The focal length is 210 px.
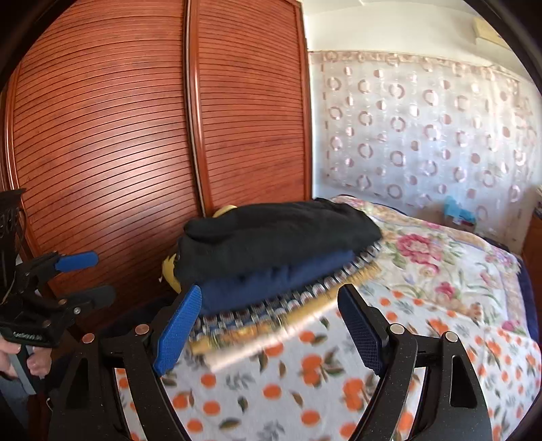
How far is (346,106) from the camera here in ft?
5.053

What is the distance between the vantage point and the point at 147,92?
0.482m

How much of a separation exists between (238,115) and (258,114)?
0.115 metres

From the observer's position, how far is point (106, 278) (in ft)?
1.826

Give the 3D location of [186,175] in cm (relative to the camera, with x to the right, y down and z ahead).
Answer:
(-31.2, -20.5, 70.9)

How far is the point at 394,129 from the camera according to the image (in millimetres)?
1356

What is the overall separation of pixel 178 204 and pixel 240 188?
0.282m

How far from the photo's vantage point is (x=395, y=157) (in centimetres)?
145.3

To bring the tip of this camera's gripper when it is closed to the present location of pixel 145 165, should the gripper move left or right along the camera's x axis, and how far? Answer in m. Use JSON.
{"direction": "left", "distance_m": 0.416}

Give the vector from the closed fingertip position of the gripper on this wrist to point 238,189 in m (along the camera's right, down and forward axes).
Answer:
(-0.143, -0.215, 0.743)

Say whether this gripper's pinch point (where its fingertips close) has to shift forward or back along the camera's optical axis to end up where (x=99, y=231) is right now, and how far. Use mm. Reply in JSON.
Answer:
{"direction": "forward", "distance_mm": 378}

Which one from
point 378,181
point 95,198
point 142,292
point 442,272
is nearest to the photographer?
point 95,198

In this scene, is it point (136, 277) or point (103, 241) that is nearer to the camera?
point (103, 241)

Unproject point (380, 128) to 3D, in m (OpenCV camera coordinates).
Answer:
(0.907, -0.862, 1.434)

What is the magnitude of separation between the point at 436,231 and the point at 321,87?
1.595 meters

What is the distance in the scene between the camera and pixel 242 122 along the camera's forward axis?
30.75 inches

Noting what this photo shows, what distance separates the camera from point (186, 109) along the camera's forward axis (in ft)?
1.974

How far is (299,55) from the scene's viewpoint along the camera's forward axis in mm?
865

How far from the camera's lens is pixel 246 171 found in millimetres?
880

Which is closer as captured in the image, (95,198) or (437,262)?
(95,198)

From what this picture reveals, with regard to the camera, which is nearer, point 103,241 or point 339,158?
point 103,241

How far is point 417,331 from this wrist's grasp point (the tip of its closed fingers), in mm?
509

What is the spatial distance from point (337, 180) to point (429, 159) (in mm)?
917

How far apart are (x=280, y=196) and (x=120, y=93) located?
89.3 centimetres

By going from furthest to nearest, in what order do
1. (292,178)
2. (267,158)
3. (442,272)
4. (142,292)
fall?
(292,178), (267,158), (142,292), (442,272)

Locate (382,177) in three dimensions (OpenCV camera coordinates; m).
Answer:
(0.964, -0.464, 1.606)

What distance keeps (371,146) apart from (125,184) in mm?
1770
